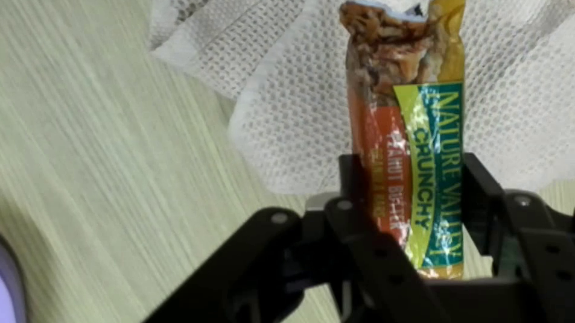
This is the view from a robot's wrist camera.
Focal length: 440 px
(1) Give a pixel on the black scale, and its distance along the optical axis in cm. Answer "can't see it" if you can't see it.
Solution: can't see it
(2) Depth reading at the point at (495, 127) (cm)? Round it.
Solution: 23cm
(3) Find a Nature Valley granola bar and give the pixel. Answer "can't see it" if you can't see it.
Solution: (414, 116)
